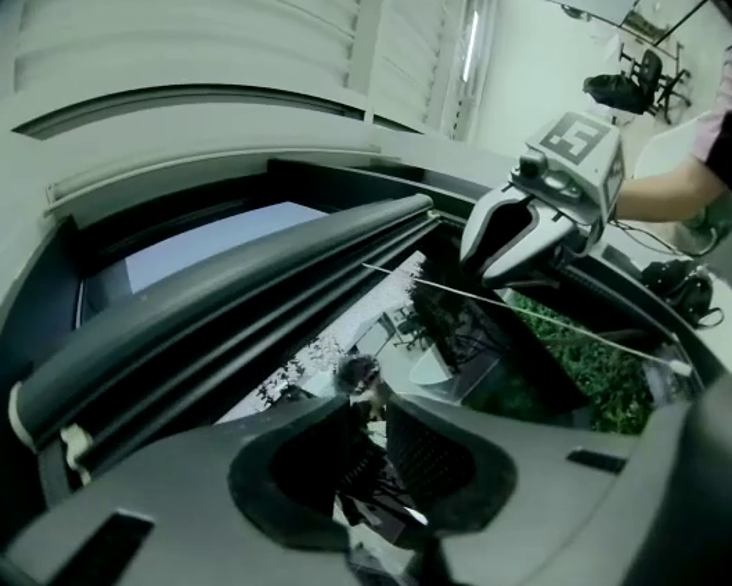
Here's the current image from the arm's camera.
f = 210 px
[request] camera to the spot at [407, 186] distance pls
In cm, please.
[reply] 51.6 cm
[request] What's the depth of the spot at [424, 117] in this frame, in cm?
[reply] 219.1 cm
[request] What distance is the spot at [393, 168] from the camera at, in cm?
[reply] 124.5 cm
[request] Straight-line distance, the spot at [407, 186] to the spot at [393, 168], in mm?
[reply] 907 mm
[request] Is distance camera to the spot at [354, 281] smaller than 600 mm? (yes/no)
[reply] yes
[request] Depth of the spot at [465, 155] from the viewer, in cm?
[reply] 101.8 cm
